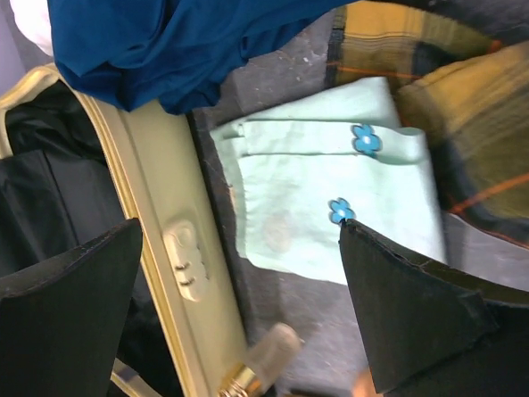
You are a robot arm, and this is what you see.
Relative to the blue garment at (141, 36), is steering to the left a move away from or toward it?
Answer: toward
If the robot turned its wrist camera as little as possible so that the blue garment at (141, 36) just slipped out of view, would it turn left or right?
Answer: right
